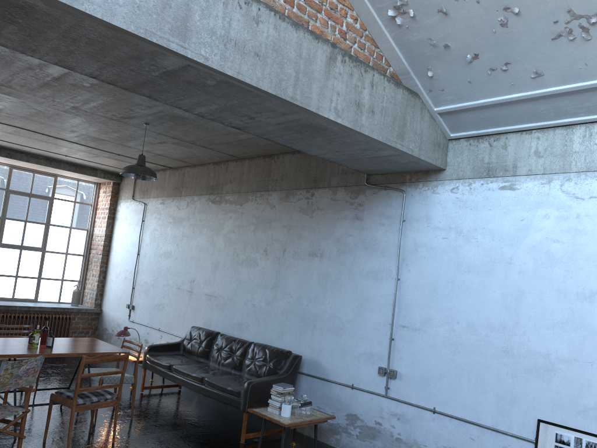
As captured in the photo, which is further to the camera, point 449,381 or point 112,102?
point 112,102

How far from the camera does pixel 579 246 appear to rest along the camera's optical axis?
15.6 feet

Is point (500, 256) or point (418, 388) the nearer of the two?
point (500, 256)

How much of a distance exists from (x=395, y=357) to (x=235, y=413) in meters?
2.72

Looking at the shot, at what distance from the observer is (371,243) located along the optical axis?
6.47 m

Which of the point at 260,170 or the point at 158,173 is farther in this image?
the point at 158,173

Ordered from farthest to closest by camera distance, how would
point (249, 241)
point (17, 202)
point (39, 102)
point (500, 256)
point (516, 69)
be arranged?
point (17, 202) → point (249, 241) → point (39, 102) → point (500, 256) → point (516, 69)

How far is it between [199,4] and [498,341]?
4110mm

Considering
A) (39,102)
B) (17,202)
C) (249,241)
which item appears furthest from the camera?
(17,202)

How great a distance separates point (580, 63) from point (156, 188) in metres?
8.20

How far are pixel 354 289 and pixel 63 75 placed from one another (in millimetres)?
4163

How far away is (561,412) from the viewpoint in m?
4.66

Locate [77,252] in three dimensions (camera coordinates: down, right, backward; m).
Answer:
(0.67, -5.12, -12.01)

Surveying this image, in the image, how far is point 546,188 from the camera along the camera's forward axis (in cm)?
505

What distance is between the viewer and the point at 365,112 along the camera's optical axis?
191 inches

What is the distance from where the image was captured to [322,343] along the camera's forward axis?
679cm

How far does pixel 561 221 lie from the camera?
491cm

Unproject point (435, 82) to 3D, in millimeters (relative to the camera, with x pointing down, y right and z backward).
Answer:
(-1439, 1398, -5264)

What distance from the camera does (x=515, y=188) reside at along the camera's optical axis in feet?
17.3

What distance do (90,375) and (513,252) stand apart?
14.9 feet

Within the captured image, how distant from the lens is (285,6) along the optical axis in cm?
427

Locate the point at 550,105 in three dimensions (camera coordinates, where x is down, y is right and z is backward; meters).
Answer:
(-1.12, 2.38, -4.90)

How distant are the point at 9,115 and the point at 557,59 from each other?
717 cm
